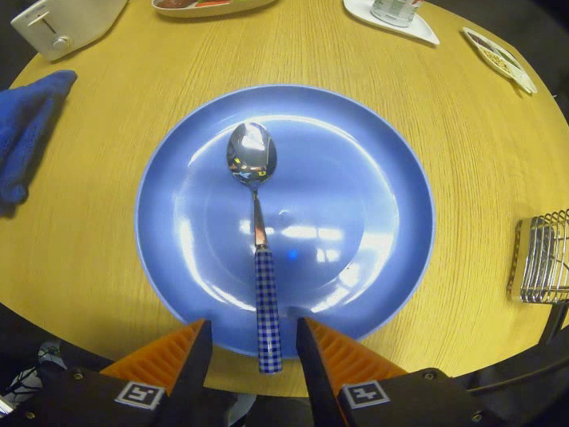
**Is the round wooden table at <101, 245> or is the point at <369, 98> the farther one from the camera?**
the point at <369, 98>

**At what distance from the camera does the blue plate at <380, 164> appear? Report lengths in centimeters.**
19.0 cm

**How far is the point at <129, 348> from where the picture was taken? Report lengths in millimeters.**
167 mm

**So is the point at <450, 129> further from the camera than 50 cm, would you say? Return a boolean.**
false

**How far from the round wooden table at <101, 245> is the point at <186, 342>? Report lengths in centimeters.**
13.7 cm

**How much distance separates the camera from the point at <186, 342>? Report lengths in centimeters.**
10.8 cm

